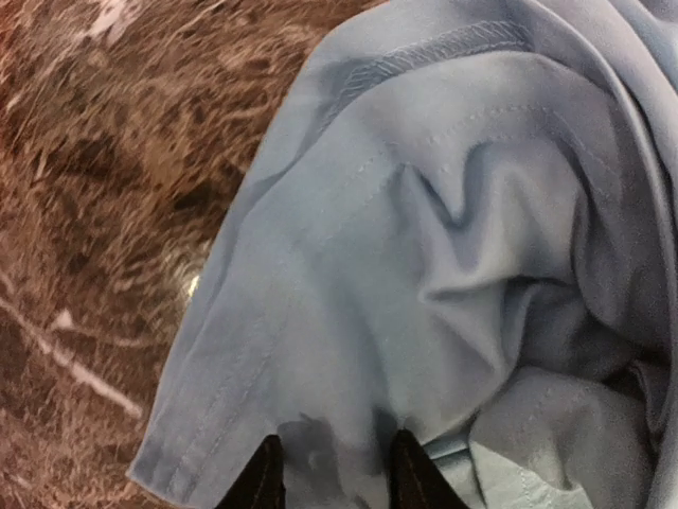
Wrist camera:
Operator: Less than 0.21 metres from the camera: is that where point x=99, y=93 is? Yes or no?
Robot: Yes
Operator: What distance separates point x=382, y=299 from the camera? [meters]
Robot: Estimated at 0.097 metres.
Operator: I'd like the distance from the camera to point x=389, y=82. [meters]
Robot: 0.094 metres, roughly.
